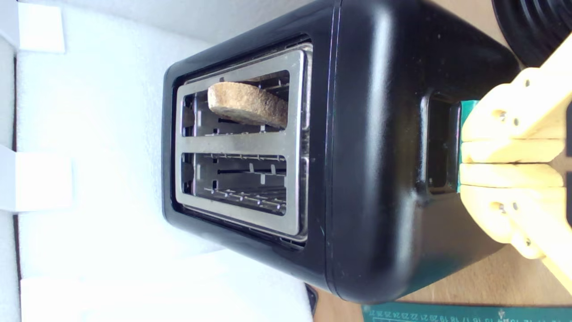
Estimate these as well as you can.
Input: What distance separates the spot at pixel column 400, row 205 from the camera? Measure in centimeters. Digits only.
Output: 20.8
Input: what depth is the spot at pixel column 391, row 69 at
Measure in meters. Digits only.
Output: 0.207
